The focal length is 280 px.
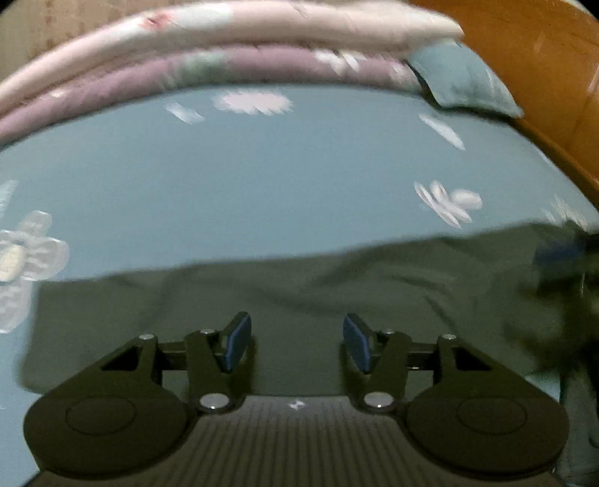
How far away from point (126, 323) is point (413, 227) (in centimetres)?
27.2

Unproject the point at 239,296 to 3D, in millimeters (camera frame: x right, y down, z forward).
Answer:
(-40, 30, 190)

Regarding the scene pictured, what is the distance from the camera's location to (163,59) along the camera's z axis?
449mm

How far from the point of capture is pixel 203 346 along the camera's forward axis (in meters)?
0.089

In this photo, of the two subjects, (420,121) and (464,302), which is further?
(420,121)

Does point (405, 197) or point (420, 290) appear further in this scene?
point (405, 197)

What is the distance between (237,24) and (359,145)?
1.344ft

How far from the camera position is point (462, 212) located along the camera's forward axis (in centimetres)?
30.1

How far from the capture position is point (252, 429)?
52 mm

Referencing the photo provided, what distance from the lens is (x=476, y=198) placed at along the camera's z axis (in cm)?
32.8

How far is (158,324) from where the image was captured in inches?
6.61

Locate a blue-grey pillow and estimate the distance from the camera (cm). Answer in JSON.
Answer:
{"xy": [464, 86], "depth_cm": 56.0}

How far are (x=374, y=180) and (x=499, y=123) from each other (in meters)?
0.783

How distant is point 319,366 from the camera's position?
0.542 feet

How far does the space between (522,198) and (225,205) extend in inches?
18.62

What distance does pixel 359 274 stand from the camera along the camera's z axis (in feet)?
0.702

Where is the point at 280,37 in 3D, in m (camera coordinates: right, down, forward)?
(-0.038, -0.502, 0.507)

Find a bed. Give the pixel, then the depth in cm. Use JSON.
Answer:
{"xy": [262, 180], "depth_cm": 29.5}

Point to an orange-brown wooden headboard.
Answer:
(543, 67)

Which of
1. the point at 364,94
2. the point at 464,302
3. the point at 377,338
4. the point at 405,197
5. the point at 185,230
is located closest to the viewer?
the point at 377,338
